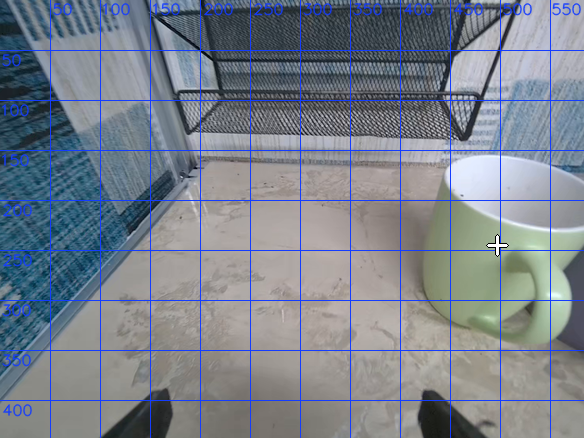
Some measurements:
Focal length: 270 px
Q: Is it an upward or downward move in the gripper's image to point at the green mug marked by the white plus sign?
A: Up
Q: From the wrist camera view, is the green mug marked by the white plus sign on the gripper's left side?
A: No
